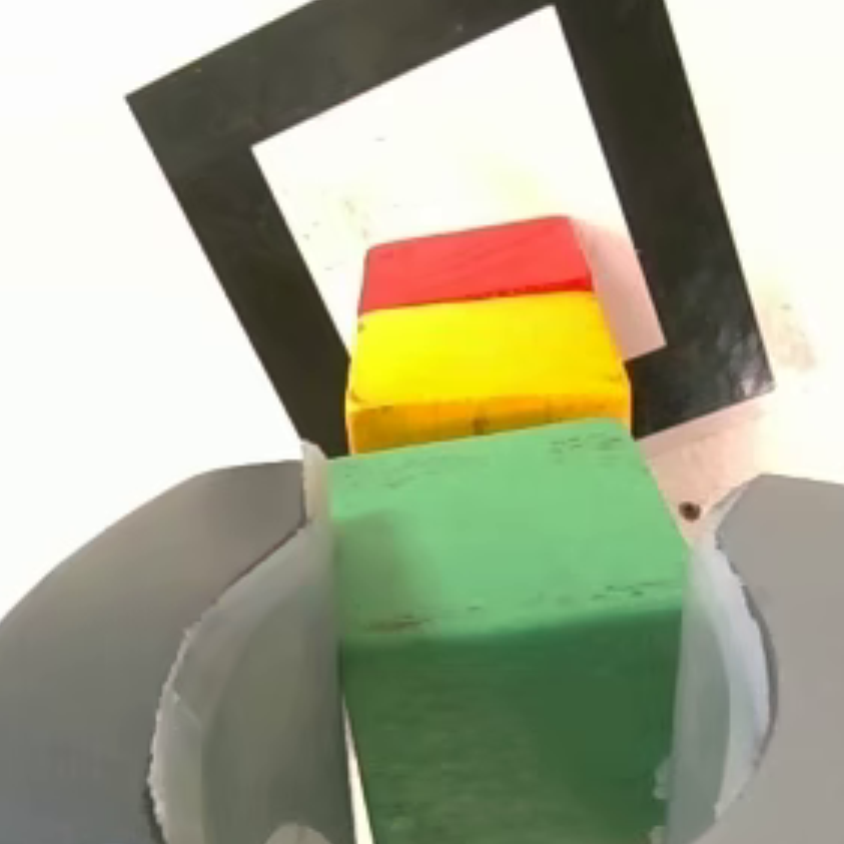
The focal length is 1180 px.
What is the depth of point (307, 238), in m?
0.233
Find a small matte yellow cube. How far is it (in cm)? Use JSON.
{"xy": [470, 367], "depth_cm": 17.5}
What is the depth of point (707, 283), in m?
0.232
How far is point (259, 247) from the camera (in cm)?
23.5
